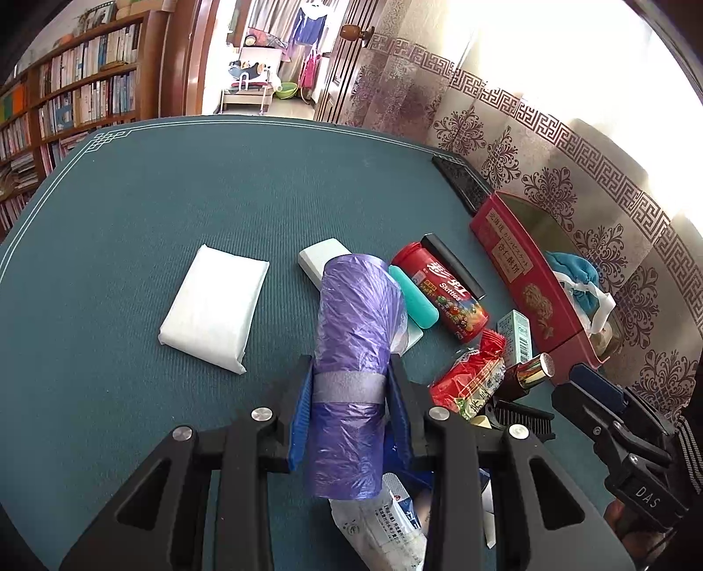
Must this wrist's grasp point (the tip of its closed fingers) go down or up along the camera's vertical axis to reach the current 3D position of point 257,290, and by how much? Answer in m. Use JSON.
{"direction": "up", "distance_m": 0.037}

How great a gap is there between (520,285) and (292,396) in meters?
0.27

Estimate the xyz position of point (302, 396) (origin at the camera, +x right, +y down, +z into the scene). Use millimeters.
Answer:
(-16, 36, 90)

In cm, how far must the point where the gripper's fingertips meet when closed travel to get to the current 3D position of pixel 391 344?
2.7

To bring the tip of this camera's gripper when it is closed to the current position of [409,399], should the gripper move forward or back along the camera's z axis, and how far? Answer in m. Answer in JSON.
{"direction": "back", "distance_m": 0.045}

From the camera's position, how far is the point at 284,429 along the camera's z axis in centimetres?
7.2

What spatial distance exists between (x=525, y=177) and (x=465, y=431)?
0.51 meters

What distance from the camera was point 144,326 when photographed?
0.450 ft

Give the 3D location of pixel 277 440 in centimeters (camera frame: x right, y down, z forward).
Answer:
(-2.1, 4.4, 7.0)

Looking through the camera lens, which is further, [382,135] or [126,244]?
[382,135]

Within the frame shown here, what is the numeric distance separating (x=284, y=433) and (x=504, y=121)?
23.39 inches

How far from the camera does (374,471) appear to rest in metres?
0.09

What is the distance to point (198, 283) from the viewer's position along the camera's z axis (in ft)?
0.48

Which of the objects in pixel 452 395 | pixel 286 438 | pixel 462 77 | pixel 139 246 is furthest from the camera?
pixel 462 77

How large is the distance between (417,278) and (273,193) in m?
0.16

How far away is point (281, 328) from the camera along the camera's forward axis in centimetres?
16.9

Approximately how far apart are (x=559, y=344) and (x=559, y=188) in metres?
0.31

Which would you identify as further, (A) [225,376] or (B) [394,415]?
(A) [225,376]

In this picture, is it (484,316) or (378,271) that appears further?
(484,316)

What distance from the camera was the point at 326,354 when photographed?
0.11m

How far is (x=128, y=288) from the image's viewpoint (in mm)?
146

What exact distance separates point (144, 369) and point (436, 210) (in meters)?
0.34

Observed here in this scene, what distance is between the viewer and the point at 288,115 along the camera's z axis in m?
2.69

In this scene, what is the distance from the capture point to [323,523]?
0.10 m

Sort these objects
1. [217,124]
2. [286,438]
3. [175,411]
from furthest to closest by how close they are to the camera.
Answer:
[217,124] > [175,411] > [286,438]

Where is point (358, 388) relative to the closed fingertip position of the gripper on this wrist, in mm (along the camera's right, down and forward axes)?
(4, 1, -33)

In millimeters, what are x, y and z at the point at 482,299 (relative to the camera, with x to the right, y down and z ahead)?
(134, 5, 245)
